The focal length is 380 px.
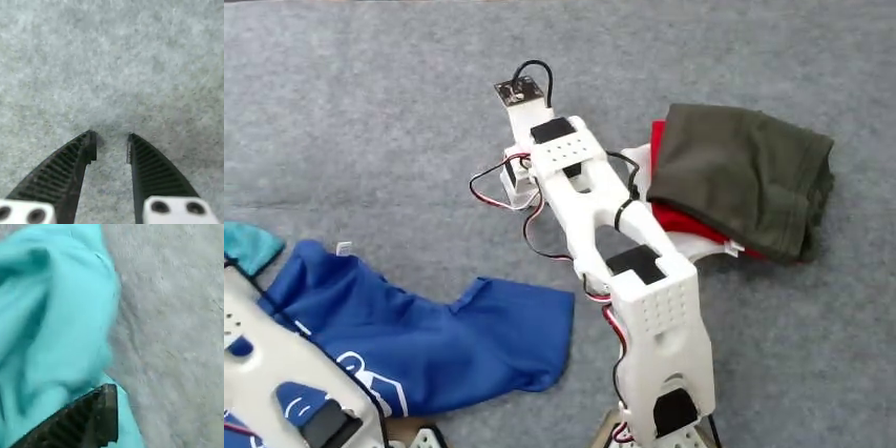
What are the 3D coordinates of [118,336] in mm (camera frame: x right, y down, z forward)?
(4, 0, 248)

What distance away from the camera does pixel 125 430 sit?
0.791ft

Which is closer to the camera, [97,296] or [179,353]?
[97,296]

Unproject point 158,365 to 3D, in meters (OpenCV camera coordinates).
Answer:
(0.031, 0.020, 0.252)

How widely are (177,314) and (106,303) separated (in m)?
0.068

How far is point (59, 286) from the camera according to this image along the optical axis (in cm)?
19.6

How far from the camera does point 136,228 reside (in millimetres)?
252

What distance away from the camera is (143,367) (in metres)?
0.250

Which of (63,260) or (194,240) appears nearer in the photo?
(63,260)

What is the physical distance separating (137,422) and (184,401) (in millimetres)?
34

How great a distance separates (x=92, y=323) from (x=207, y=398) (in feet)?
0.343

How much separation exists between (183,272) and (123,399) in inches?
3.68

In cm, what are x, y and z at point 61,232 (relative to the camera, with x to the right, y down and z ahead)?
(-2.9, -5.9, 22.2)

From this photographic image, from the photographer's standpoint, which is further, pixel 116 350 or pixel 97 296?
pixel 116 350

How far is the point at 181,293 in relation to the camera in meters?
0.255

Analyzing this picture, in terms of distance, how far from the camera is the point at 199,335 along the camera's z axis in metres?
0.257

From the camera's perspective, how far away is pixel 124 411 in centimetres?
24.1

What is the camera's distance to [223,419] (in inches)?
10.11

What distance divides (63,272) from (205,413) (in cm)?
13.4

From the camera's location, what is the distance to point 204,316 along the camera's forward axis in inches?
10.14

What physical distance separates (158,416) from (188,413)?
0.066ft
